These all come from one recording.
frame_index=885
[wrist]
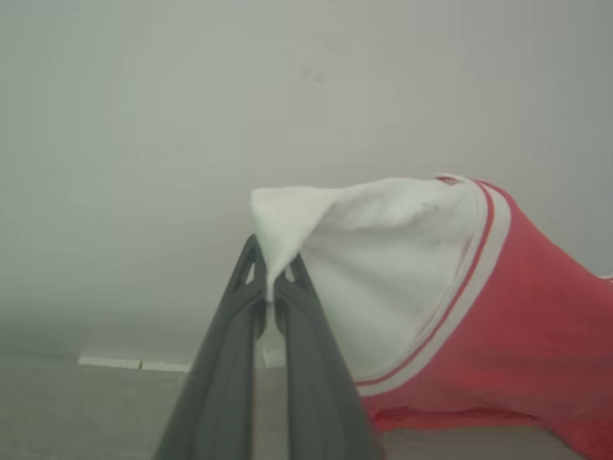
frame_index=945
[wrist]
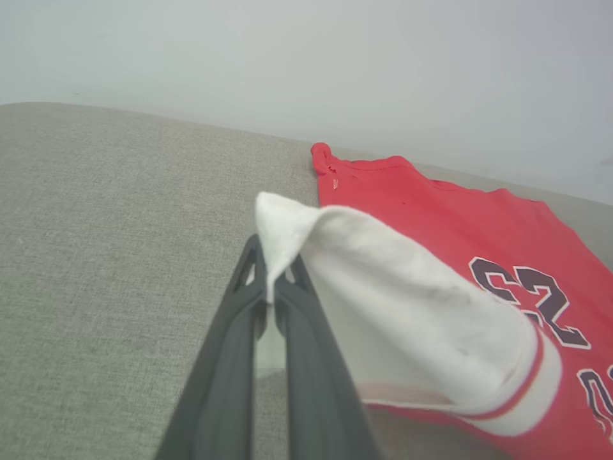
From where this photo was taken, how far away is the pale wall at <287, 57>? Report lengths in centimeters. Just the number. 52.4
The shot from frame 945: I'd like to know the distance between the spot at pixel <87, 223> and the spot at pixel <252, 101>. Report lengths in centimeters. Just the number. 41.8
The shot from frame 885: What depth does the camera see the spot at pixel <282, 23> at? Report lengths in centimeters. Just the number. 26.6
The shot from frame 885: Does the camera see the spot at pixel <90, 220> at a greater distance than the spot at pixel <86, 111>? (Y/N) Y.
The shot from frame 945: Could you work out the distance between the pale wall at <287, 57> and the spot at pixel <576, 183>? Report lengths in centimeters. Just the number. 71.7
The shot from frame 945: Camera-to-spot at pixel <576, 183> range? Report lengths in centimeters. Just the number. 73.8
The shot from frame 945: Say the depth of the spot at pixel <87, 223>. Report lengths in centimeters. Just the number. 23.4
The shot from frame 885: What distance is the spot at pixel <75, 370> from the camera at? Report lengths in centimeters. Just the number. 25.6
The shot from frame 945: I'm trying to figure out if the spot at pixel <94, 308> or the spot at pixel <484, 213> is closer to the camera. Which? spot at pixel <94, 308>
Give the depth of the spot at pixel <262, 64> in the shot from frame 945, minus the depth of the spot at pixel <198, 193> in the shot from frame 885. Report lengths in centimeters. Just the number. 19.5
